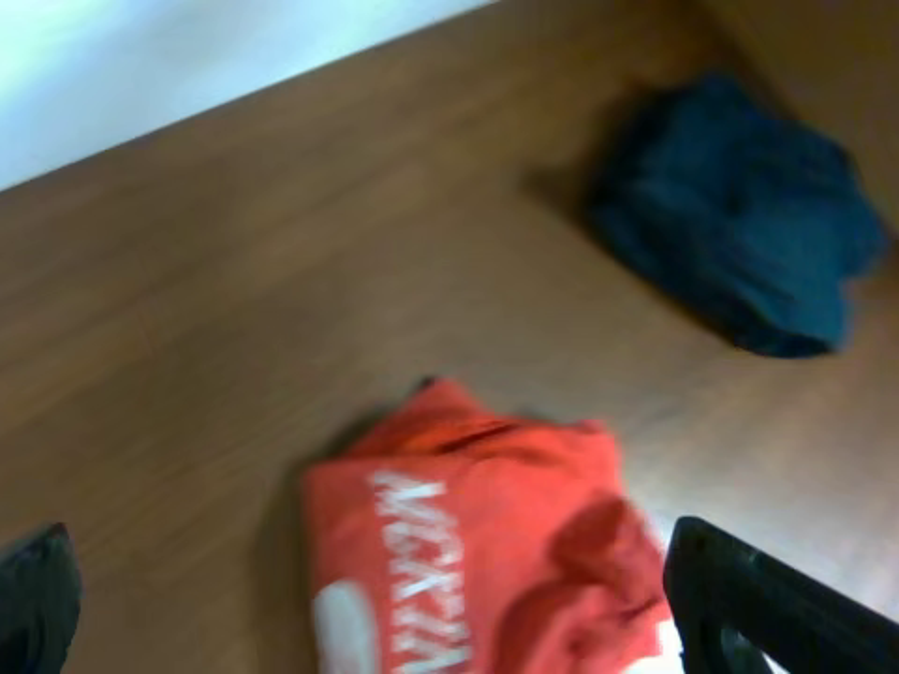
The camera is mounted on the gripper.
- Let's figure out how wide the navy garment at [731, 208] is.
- Looks like 9.1 in.
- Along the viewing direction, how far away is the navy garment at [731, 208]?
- 19.9 in, roughly.
